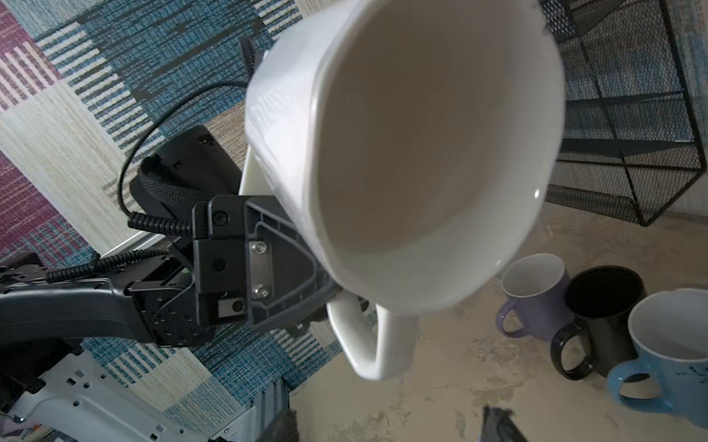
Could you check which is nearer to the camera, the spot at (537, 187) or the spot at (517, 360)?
The spot at (537, 187)

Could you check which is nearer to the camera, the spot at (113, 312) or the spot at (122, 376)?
The spot at (113, 312)

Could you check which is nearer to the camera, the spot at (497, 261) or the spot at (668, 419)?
The spot at (497, 261)

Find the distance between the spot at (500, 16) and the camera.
Around 8.0 centimeters

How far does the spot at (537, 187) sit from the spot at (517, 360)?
Around 45.8 centimeters

